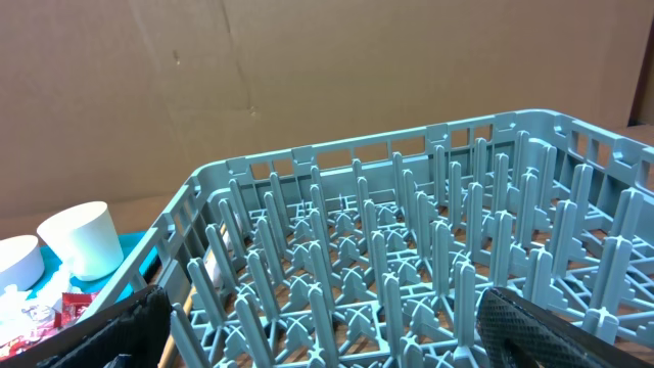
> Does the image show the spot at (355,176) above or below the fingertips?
Above.
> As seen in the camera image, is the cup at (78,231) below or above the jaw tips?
Above.
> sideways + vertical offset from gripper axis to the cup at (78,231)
Left by 29.0 centimeters, down by 14.0 centimeters.
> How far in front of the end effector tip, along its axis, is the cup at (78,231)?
25.2 centimeters.
